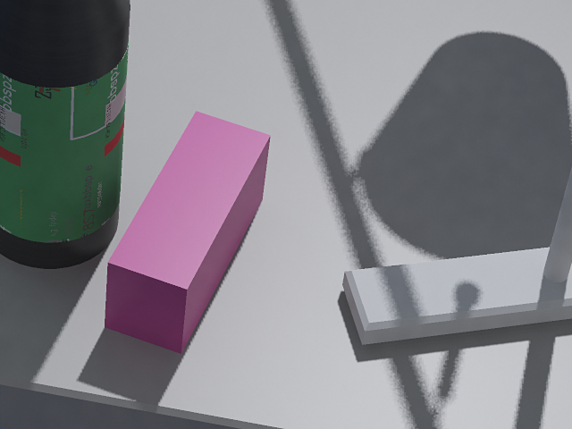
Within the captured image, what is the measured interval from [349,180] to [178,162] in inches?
3.36

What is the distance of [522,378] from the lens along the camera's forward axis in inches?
31.93

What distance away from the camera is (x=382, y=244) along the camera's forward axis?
851mm

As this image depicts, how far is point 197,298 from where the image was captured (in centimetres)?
80.1

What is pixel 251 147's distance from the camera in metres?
0.829

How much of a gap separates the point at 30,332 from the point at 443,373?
154mm

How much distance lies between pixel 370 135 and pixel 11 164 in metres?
0.170

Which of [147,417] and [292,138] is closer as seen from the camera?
[147,417]

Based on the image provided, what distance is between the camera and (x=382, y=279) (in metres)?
0.822

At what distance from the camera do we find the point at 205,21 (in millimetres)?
930

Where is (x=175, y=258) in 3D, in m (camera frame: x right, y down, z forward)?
(-0.040, 0.016, 0.787)

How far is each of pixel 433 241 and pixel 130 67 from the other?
0.151 metres

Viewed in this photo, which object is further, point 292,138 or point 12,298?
point 292,138

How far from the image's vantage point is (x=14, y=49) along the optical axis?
74.7 cm

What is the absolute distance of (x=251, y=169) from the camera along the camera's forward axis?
821mm

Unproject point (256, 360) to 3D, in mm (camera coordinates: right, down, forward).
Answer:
(-11, 54, 805)

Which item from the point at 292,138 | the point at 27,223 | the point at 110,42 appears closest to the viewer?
the point at 110,42
